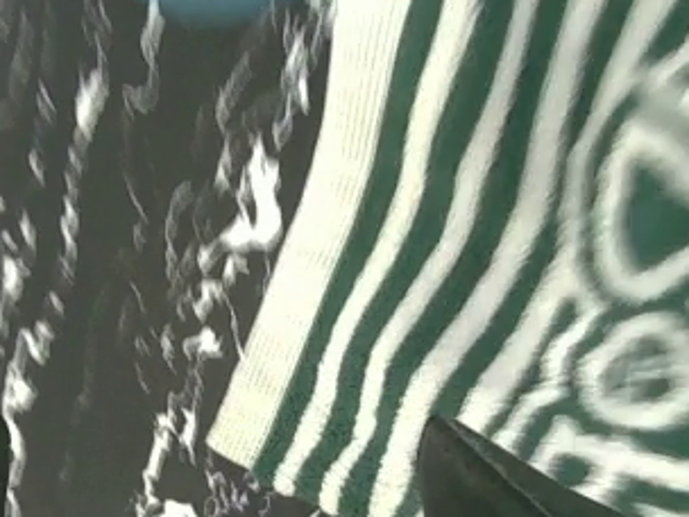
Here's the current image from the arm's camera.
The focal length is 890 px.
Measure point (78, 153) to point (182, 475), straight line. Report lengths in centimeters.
16 centimetres
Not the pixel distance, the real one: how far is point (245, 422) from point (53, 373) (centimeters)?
About 19 centimetres.
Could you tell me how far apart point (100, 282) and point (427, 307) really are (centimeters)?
approx 21 centimetres
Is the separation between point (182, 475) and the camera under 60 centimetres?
yes
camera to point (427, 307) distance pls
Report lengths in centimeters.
It's about 25 centimetres away.
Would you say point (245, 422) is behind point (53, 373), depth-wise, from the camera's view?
no
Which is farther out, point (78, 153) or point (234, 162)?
That's point (78, 153).
